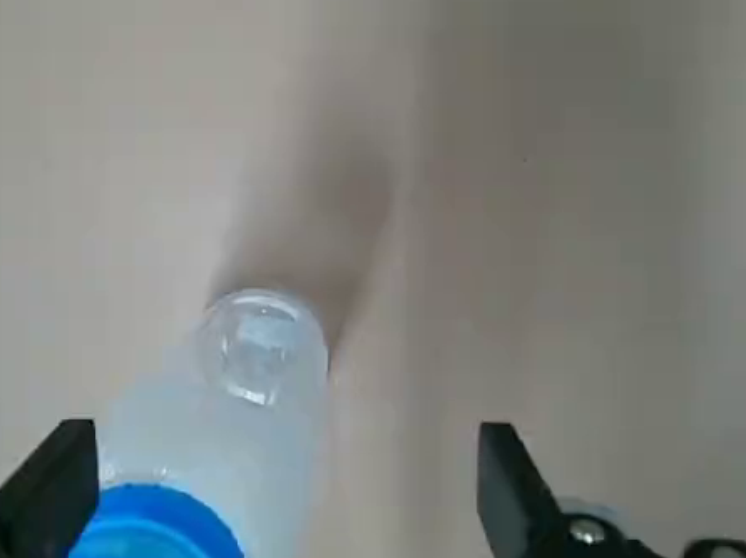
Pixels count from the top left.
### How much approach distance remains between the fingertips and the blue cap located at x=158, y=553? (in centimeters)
1.9 centimeters

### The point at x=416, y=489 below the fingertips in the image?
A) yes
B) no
A) yes

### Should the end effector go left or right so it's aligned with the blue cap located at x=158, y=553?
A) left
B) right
A) left

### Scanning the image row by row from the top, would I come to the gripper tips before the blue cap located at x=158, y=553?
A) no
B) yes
B) yes

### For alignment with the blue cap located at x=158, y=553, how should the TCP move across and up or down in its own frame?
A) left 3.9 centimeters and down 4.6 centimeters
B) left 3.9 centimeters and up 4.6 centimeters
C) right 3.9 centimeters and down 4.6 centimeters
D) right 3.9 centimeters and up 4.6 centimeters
A) left 3.9 centimeters and down 4.6 centimeters

